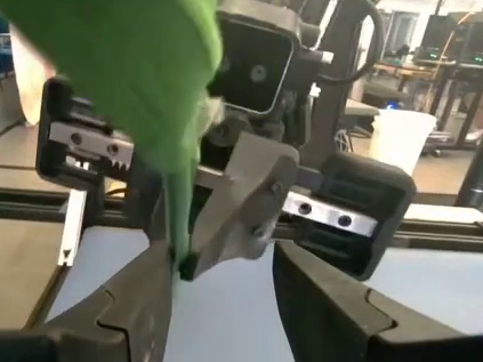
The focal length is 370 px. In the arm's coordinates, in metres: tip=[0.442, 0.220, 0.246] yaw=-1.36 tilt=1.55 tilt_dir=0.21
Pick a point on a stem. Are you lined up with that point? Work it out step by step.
Stem: pixel (179, 222)
Where the gripper would land, going straight down: below the picture
Error right in the picture ~ -0.013 m
Error up in the picture ~ 0.004 m
Picture right, in the arm's axes = (cos(yaw), sin(yaw)) = (cos(-1.36), sin(-1.36)) = (0.209, -0.978)
Picture up, in the arm's axes = (-sin(yaw), cos(yaw)) = (0.978, 0.209)
Move = error right * picture right + error up * picture up = -0.013 * (0.209, -0.978) + 0.004 * (0.978, 0.209) = (0.001, 0.014) m
New position = tip + move = (0.442, 0.220) + (0.001, 0.014) = (0.443, 0.234) m
Distance to move = sqrt(0.001**2 + 0.014**2) = 0.014 m
Lined up (within 0.02 m)? 0.014 < 0.02, so yes
